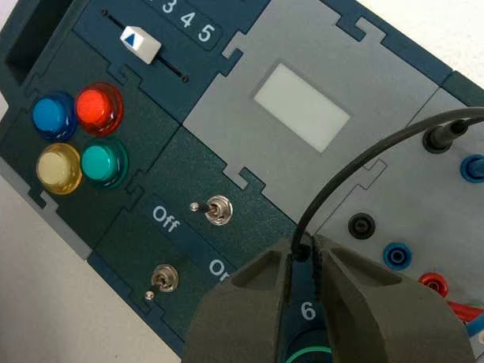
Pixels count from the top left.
- For someone looking through this camera's viewfinder, is the blue socket at pixel (397, 256) on their left or right?
- Right.
- If a tape measure were stretched from the back black socket at pixel (440, 140) to the empty black socket at pixel (362, 225), which way would it unroll in the image, right or left?
- Left.
- If the gripper drifted off the empty black socket at pixel (362, 225) and ended up over the back black socket at pixel (440, 140), which way did it drift, left or right?
- Right.
